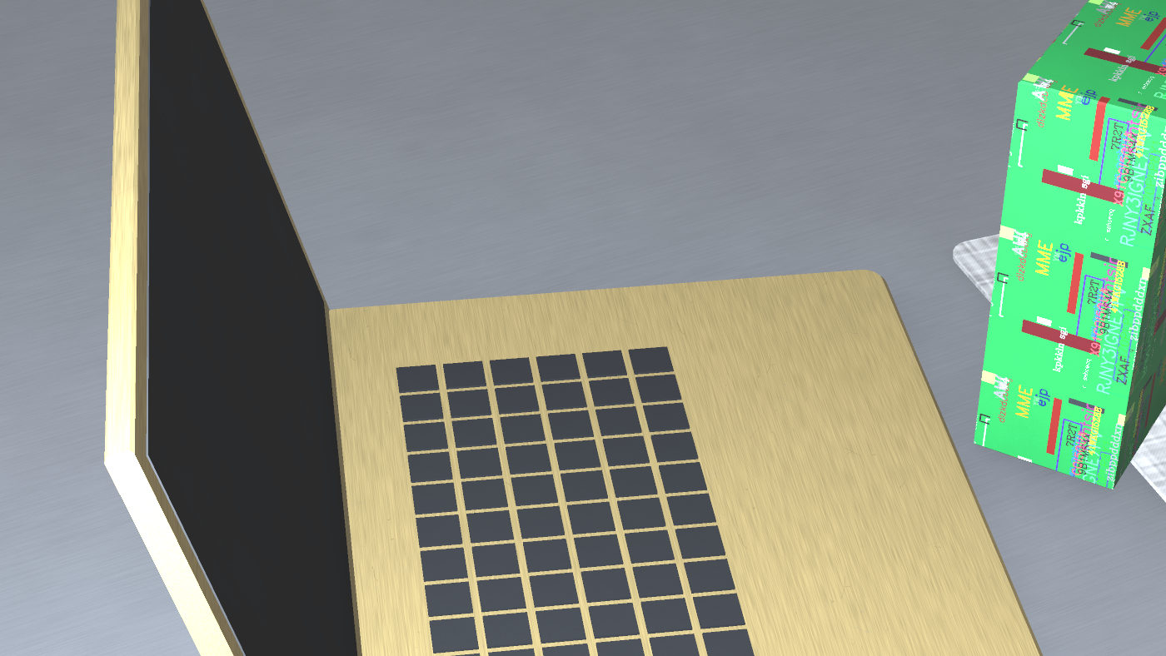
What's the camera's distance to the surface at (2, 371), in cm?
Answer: approximately 102cm
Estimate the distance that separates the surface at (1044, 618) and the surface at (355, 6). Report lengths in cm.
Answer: approximately 54cm
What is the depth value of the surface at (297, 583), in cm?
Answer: approximately 79cm
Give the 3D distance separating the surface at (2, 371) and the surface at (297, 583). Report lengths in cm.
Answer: approximately 29cm
